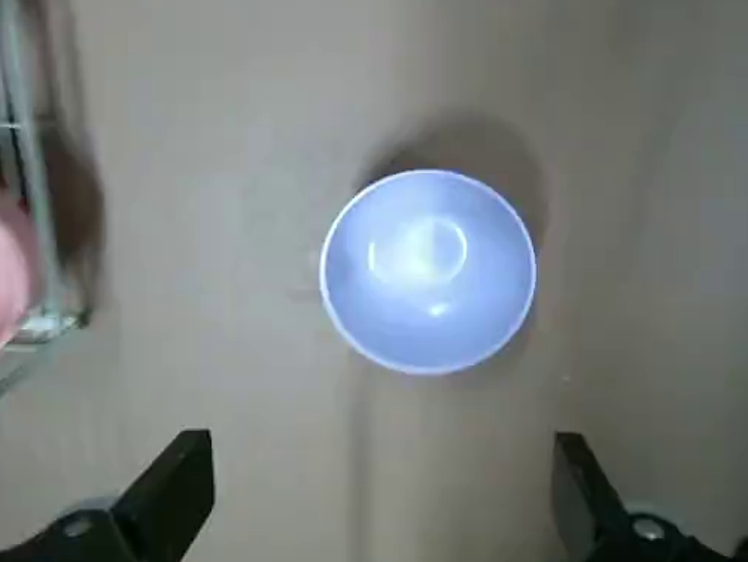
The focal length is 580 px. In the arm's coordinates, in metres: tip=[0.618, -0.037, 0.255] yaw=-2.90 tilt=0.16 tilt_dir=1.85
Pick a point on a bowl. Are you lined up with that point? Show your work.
Bowl: at (429, 260)
Going straight down, the gripper lands at: (408, 224)
Gap right in the image ~ 0.015 m
Gap up in the image ~ -0.025 m
Image right, in the arm's axes = (cos(yaw), sin(yaw)) = (cos(-2.90), sin(-2.90)) = (-0.971, -0.239)
Image up, in the arm's axes = (-sin(yaw), cos(yaw)) = (0.239, -0.971)
Move = gap right * image right + gap up * image up = 0.015 * (-0.971, -0.239) + (-0.025) * (0.239, -0.971) = (-0.021, 0.021) m
Goal = tip + move = (0.618, -0.037) + (-0.021, 0.021) = (0.597, -0.016) m
Length of the move = sqrt((-0.021)**2 + 0.021**2) = 0.030 m
Lined up (within 0.02 m)? 0.030 >= 0.02, so no
